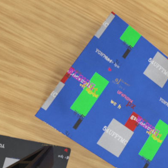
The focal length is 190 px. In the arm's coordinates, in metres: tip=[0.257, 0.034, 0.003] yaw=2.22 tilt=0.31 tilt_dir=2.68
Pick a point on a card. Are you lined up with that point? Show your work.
Card: at (19, 149)
Where the gripper would land: (99, 135)
Error right in the image ≈ -0.084 m
Error up in the image ≈ -0.022 m
Image right, in the arm's axes = (cos(yaw), sin(yaw)) = (cos(2.22), sin(2.22)) = (-0.605, 0.797)
Image up, in the arm's axes = (-sin(yaw), cos(yaw)) = (-0.797, -0.605)
Move = error right · image right + error up · image up = -0.084 · (-0.605, 0.797) + (-0.022) · (-0.797, -0.605) = (0.068, -0.054) m
New position = tip + move = (0.257, 0.034) + (0.068, -0.054) = (0.325, -0.020) m
Distance to move = √(0.068² + (-0.054)²) = 0.087 m
Lined up (within 0.02 m)? 0.087 ≥ 0.02, so no
